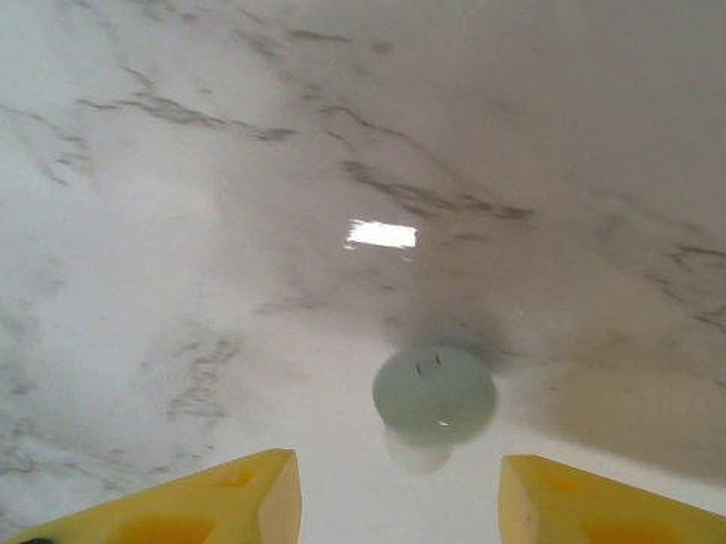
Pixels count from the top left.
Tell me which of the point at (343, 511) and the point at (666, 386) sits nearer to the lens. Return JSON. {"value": "point at (666, 386)"}
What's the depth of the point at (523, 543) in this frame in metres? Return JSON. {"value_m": 0.08}
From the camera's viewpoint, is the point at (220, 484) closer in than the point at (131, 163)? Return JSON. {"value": true}
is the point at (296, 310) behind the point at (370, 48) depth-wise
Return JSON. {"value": true}
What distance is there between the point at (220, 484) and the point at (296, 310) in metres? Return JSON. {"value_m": 0.04}
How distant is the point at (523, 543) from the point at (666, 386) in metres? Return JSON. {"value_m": 0.03}
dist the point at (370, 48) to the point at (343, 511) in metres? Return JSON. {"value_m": 0.11}
